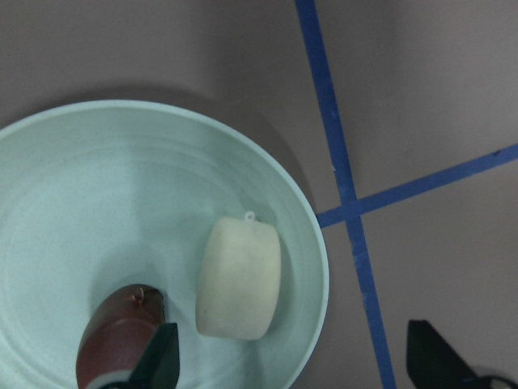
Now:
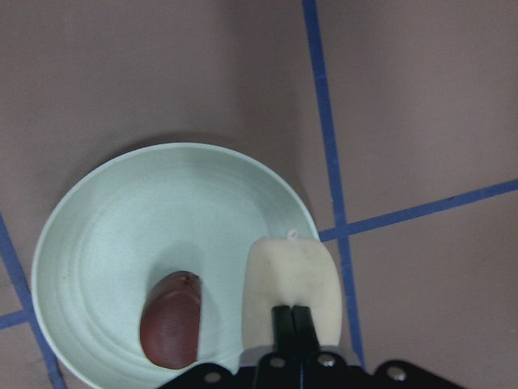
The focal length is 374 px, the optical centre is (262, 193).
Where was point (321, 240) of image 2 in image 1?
[323, 224]
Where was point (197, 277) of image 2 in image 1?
[157, 291]
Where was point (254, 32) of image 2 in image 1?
out of view
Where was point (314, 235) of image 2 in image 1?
[310, 218]
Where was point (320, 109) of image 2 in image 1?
[307, 37]
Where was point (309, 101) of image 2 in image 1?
[289, 27]
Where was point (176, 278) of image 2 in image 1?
[123, 298]
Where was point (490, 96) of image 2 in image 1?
out of view
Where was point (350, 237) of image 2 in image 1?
[362, 216]
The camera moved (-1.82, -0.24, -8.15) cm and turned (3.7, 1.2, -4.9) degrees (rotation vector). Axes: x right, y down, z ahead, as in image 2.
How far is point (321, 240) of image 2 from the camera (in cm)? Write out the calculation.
Match in image 1: (323, 224)
Lens distortion: small
Corrected for the turn = (323, 224) rotated by (-3.7, -1.2, 4.9) degrees = (312, 253)
Shift in y = 253 - 240 = 13 px
Pixels from centre = 253 - 193 = 60 px
Depth = (focal length × move down - pixels from centre × move ahead) / shift = (374 × (-0.24) - 60 × (-8.15)) / 13 = (-89.76 - (-489)) / 13 = 399.24 / 13 = 30.7 cm
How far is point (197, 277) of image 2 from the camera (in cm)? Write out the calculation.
Match in image 1: (157, 291)
Lens distortion: small
Corrected for the turn = (157, 291) rotated by (-3.7, -1.2, 4.9) degrees = (137, 308)
Shift in x = 137 - 197 = -60 px
Pixels from centre = 137 - 262 = -125 px
Depth = (focal length × move right - pixels from centre × move ahead) / shift = (374 × (-1.82) - (-125) × (-8.15)) / (-60) = (-680.68 - 1018.75) / (-60) = -1699.43 / (-60) = 28.3 cm
